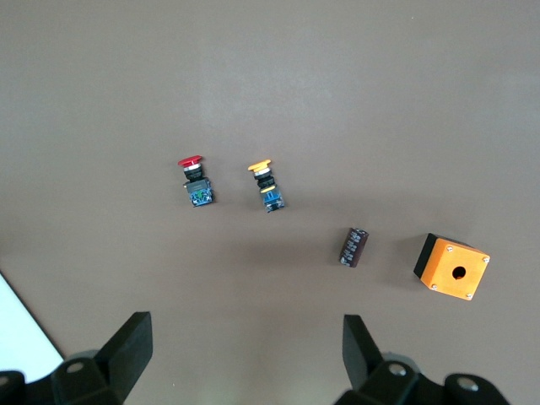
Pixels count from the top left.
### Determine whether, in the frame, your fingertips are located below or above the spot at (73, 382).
Above

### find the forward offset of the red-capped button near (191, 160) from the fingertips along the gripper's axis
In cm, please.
Around 35.9 cm

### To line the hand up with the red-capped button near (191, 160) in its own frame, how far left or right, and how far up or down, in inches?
Left: 4.4 in, up: 3.4 in

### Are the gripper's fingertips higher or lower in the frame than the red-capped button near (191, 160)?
Lower

